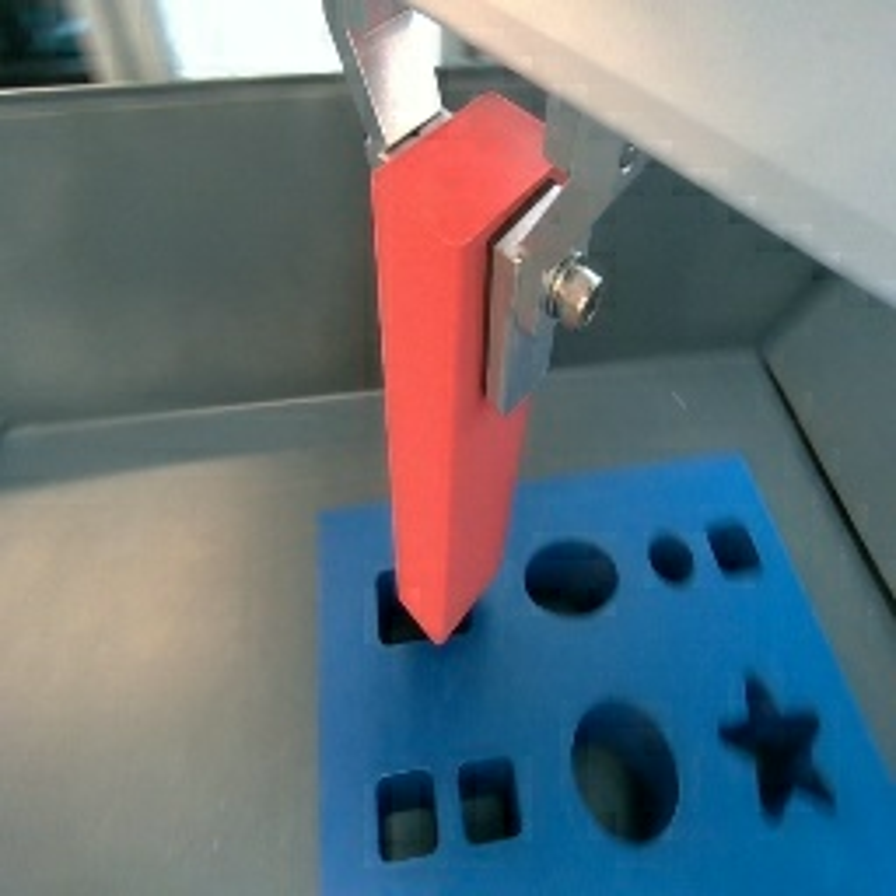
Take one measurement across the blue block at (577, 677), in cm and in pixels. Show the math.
True size ≈ 22.8 cm
Edges: (320, 677), (841, 677)
Apparent size = 841 - 320 = 521 px
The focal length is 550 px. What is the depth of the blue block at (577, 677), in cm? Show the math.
Distance = focal length · true size / apparent size = 550 · 22.8 / 521 = 24.1 cm
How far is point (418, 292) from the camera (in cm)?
11.9
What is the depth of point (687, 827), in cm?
20.9
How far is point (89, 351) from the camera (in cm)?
34.2
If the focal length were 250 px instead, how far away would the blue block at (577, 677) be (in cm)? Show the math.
Distance = focal length · true size / apparent size = 250 · 22.8 / 521 = 10.9 cm
